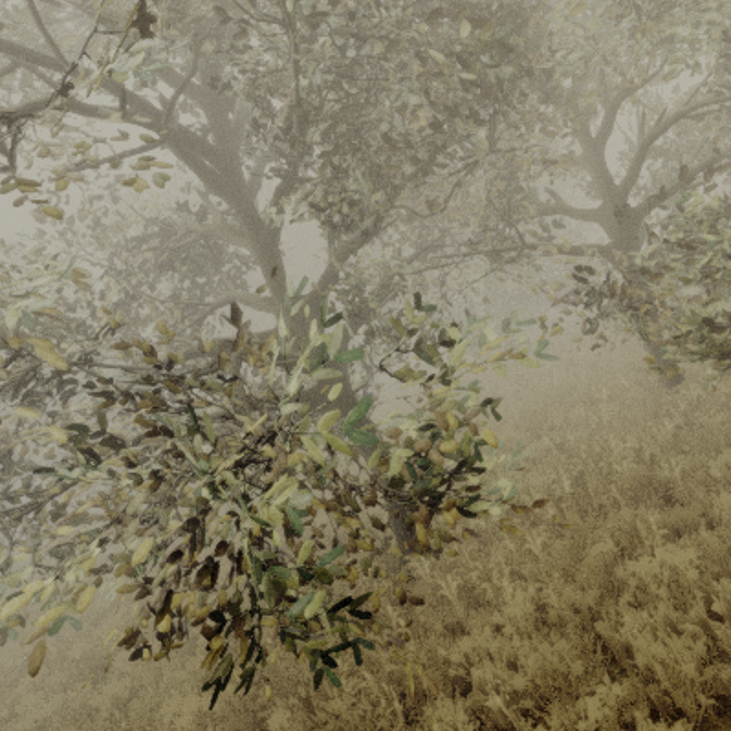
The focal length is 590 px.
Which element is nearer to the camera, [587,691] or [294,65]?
[587,691]

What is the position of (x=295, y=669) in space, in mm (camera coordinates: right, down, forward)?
(-742, 3470, 7138)

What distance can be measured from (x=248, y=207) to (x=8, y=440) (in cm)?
470

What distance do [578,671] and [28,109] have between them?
7298mm

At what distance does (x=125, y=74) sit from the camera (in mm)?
3158

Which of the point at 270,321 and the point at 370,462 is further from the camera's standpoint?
the point at 270,321

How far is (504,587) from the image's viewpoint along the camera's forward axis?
646 centimetres

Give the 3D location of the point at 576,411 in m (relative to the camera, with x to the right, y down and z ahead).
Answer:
(4.58, 0.97, 12.22)

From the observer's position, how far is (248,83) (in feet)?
23.8

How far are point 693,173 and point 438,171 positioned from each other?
5.25 meters

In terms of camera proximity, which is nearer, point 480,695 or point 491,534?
point 480,695

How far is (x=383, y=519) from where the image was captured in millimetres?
11589

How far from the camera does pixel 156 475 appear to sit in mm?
4624

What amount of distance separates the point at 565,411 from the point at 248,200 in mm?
9112

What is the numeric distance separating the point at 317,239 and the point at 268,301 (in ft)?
94.9

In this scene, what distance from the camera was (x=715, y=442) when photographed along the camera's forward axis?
765 cm

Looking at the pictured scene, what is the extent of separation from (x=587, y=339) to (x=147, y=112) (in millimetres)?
15576

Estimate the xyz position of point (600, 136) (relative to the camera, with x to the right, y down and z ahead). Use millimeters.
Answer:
(4050, -3953, 9430)

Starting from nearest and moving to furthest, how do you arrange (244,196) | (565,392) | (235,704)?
(235,704) < (244,196) < (565,392)

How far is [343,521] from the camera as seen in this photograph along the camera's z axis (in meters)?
3.77

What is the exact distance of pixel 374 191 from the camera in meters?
8.11

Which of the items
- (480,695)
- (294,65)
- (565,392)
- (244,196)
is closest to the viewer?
(480,695)

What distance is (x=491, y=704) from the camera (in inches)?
208
